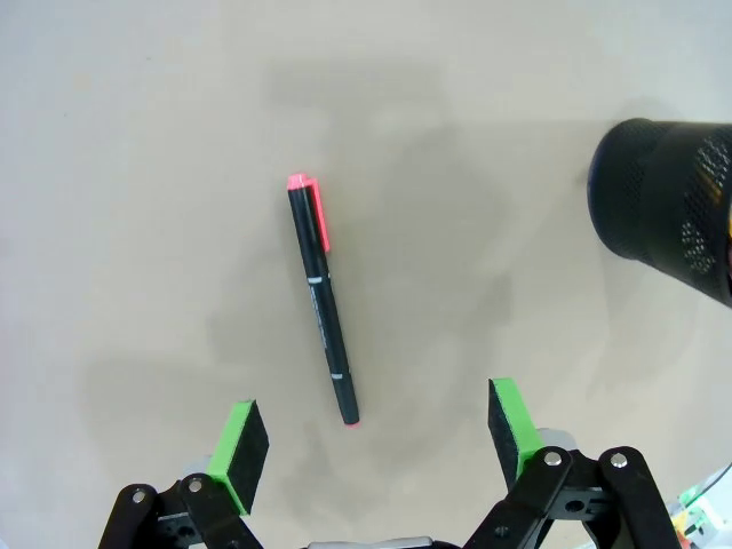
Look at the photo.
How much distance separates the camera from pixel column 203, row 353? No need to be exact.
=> roughly 21cm
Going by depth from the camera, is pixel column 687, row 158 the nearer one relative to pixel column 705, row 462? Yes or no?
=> yes
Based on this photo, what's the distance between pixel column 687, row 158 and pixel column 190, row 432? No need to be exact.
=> roughly 29cm
